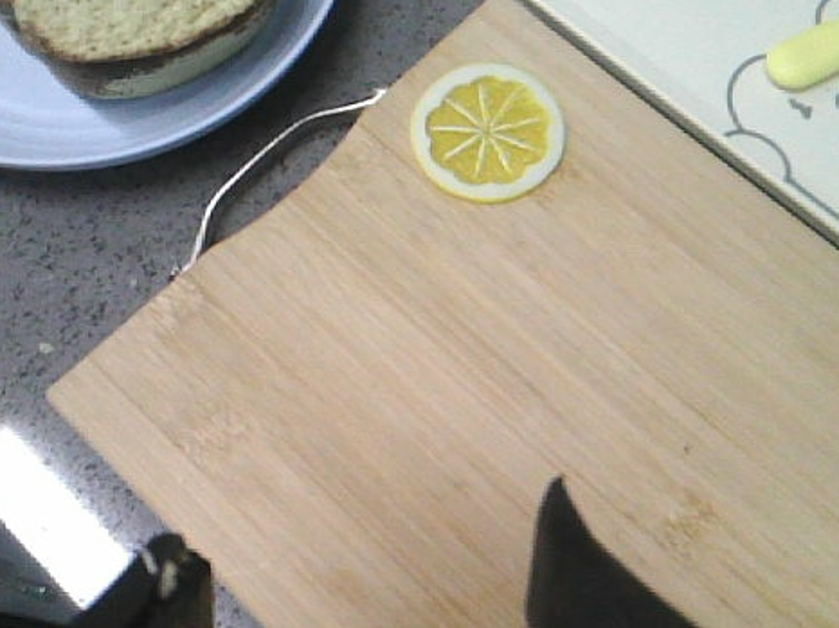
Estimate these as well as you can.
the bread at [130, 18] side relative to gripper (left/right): left
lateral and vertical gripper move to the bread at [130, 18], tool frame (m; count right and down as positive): -0.082, -0.070
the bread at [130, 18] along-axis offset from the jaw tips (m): 0.239
